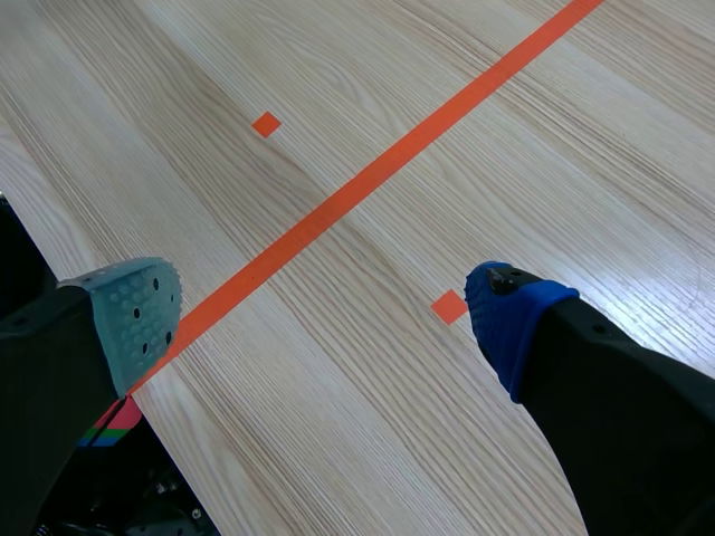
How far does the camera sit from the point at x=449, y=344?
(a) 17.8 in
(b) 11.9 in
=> (b)
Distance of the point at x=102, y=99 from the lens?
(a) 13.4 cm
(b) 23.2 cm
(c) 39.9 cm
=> (c)
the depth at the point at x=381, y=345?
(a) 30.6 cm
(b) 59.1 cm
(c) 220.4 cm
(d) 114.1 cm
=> (a)
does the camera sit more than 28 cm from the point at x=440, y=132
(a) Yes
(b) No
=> (a)
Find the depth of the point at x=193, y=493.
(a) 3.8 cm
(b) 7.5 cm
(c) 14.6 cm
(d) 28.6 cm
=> (d)
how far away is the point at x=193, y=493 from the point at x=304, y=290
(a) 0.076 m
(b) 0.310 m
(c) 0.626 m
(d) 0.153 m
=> (d)
